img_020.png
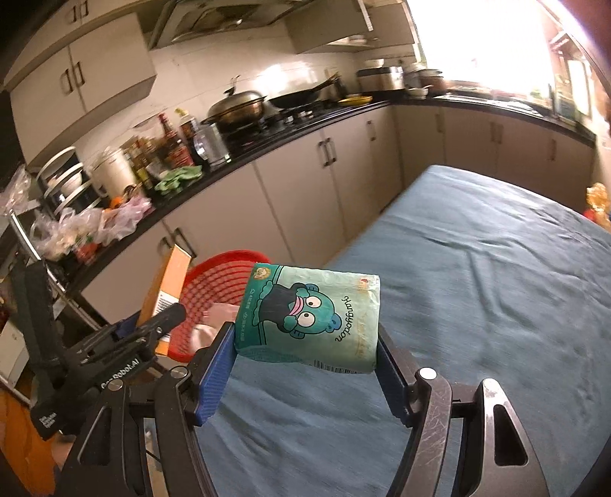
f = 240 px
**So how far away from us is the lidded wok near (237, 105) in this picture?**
83.6 centimeters

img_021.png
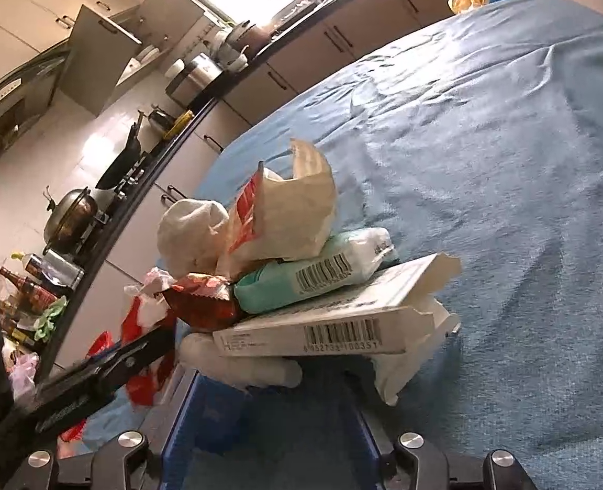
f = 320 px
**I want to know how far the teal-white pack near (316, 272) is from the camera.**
13.7 centimeters

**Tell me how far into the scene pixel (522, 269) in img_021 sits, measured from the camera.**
11.5 centimeters

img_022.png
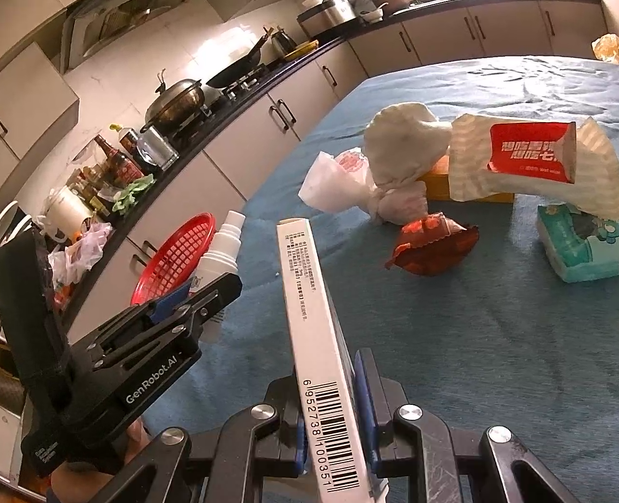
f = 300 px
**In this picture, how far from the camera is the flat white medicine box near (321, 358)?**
8.6 centimeters

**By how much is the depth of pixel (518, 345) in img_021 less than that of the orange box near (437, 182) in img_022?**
9.8 centimeters

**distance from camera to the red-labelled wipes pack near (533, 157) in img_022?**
13.3 centimeters

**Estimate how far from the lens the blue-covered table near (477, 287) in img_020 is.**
21.2 centimeters

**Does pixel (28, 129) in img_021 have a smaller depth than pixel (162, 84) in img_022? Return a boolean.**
false

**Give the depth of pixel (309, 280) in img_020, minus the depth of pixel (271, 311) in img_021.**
-3.8 centimeters

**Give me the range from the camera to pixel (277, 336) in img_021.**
12.6 centimeters

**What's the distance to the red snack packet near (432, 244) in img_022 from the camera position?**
14.1 centimeters

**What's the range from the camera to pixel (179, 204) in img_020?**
66.9 centimeters

